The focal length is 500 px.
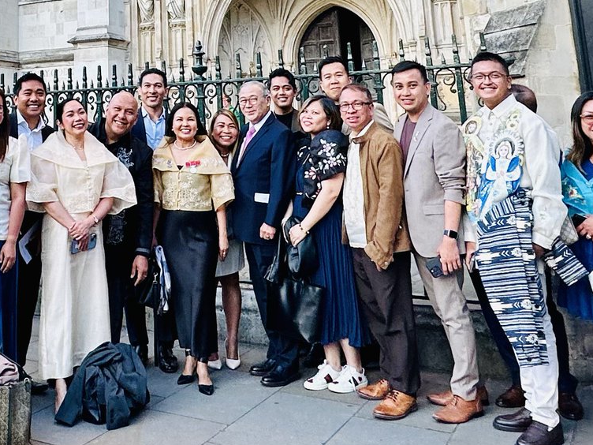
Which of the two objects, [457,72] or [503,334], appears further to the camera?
[457,72]

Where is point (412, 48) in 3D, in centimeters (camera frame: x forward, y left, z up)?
(1127, -269, 404)

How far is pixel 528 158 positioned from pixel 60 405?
3.18 m

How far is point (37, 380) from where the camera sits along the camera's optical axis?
4131 millimetres

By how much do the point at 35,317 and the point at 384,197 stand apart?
14.0 ft

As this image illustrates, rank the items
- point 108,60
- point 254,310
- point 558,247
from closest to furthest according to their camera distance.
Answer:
1. point 558,247
2. point 254,310
3. point 108,60

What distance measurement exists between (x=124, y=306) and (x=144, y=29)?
1126 cm

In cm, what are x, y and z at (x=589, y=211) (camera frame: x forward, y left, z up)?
(243, -152, 5)

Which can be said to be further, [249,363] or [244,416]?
[249,363]

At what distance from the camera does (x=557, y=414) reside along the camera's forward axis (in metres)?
2.58

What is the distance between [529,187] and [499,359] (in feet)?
5.50

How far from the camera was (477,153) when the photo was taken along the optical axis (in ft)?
8.84

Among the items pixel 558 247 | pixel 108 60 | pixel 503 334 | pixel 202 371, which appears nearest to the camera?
pixel 558 247

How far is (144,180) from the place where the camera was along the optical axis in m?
3.88

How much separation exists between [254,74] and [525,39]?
10.8m

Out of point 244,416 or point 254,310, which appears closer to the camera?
point 244,416

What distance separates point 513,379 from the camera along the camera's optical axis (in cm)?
315

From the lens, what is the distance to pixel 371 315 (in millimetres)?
3312

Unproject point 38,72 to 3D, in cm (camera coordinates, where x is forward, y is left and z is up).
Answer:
(1444, 688, 407)

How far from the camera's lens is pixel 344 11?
46.6ft

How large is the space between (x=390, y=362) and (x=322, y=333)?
0.54 metres

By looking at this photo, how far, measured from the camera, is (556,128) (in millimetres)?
4135

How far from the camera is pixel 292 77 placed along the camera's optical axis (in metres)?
3.89
